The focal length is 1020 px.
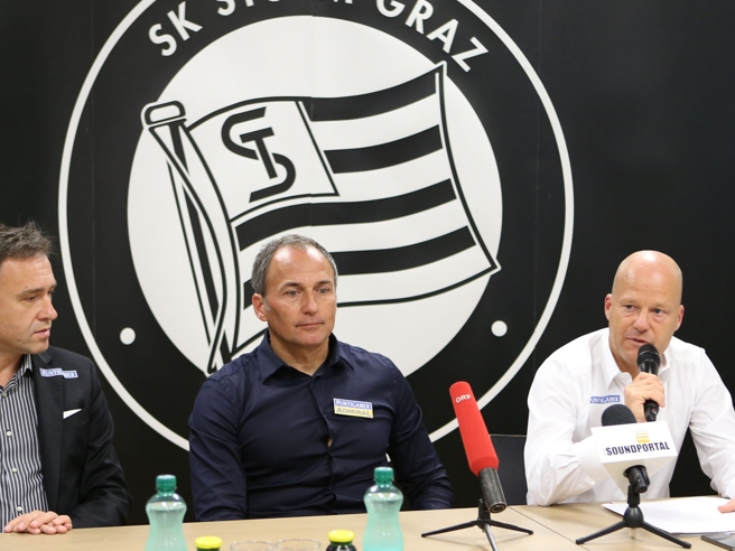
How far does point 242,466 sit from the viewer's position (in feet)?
9.34

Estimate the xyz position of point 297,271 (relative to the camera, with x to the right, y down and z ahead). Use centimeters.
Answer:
(-19, -1, 287)

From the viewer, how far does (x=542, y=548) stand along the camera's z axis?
2182mm

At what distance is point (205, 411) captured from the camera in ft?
9.22

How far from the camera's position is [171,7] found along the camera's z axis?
386 cm

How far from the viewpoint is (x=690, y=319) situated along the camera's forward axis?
155 inches

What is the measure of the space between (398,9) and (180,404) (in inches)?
67.3

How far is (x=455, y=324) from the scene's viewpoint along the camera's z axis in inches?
155

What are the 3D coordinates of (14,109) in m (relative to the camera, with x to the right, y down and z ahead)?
(-1.29, -0.61, 3.83)

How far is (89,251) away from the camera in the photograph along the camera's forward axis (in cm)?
385

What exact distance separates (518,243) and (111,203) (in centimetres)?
154

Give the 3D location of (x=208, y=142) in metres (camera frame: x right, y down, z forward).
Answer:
(-0.59, -0.50, 3.87)

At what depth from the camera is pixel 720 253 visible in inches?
155

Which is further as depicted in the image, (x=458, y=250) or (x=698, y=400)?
(x=458, y=250)

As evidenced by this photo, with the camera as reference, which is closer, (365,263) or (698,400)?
(698,400)

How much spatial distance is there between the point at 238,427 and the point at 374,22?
177cm

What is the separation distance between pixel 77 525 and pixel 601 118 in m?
2.45

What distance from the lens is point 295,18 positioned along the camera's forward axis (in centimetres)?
387

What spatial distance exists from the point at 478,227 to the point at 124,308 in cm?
137

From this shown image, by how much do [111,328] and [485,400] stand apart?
1443 mm

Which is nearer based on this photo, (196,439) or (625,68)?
(196,439)
